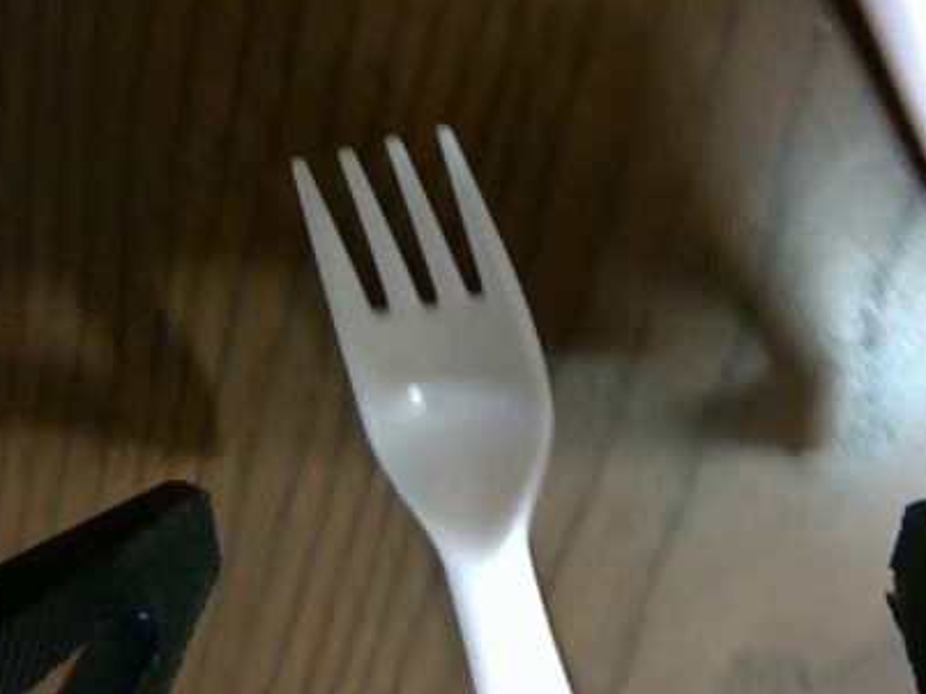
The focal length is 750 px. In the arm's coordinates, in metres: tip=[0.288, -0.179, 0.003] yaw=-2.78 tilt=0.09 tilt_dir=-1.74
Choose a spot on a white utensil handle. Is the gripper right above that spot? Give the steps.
White utensil handle: at (496, 589)
Spot straight below the gripper: (542, 482)
Offset right in the image ≈ -0.007 m
Offset up in the image ≈ -0.020 m
Image right, in the arm's axes = (cos(yaw), sin(yaw)) = (cos(-2.78), sin(-2.78)) = (-0.935, -0.354)
Image up, in the arm's axes = (-sin(yaw), cos(yaw)) = (0.354, -0.935)
Move = offset right × image right + offset up × image up = -0.007 × (-0.935, -0.354) + (-0.020) × (0.354, -0.935) = (-0.001, 0.021) m
New position = tip + move = (0.288, -0.179) + (-0.001, 0.021) = (0.287, -0.158) m
Length of the move = √((-0.001)² + 0.021²) = 0.021 m
Lined up (within 0.02 m)? 0.021 ≥ 0.02, so no
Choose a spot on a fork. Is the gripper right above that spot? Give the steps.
Fork: at (445, 360)
Spot straight below the gripper: (542, 482)
Offset right in the image ≈ -0.013 m
Offset up in the image ≈ 0.020 m
Image right, in the arm's axes = (cos(yaw), sin(yaw)) = (cos(-2.78), sin(-2.78)) = (-0.935, -0.354)
Image up, in the arm's axes = (-sin(yaw), cos(yaw)) = (0.354, -0.935)
Move = offset right × image right + offset up × image up = -0.013 × (-0.935, -0.354) + 0.020 × (0.354, -0.935) = (0.019, -0.014) m
New position = tip + move = (0.288, -0.179) + (0.019, -0.014) = (0.307, -0.193) m
Length of the move = √(0.019² + (-0.014)²) = 0.024 m
Lined up (within 0.02 m)? 0.024 ≥ 0.02, so no
